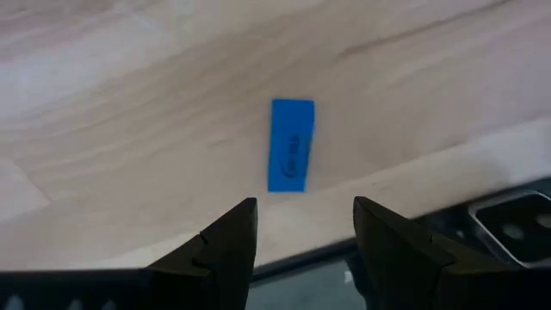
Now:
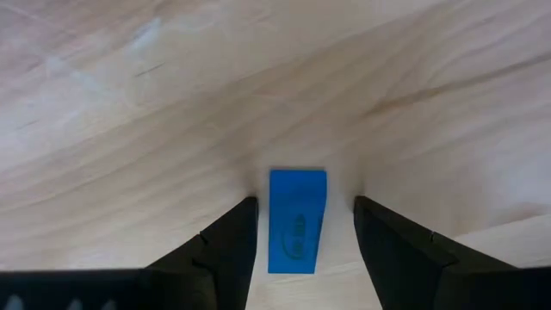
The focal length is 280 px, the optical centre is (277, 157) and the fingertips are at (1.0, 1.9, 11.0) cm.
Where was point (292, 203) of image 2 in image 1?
[288, 127]
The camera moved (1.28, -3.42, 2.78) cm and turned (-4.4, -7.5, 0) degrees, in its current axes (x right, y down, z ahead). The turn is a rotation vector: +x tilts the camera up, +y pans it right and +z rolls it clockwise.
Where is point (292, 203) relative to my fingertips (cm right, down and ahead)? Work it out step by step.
Match in image 1: (288, 127)
Lens distortion: small
With the camera's turn undone = (288, 127) rotated by (4.4, 7.5, 0) degrees = (325, 104)
Parallax in y = 104 - 203 = -99 px
Pixels from centre = 104 - 157 = -53 px
Depth = (focal length * move down - pixels from centre * move ahead) / parallax = (280 * (-3.42) - (-53) * 2.78) / (-99) = (-957.6 - (-147.34)) / (-99) = -810.26 / (-99) = 8.2 cm
Right of the camera = (x - centre x) * depth / focal length = (292 - 277) * 8.2 / 280 = 0.4 cm
Down from the camera = (y - centre y) * depth / focal length = (203 - 157) * 8.2 / 280 = 1.3 cm
Offset = (right, down, depth) - fingertips = (0.4, 1.3, 8.2) - (1.0, 1.9, 11.0) = (-0.6, -0.6, -2.8) cm
Between the fingers? maybe
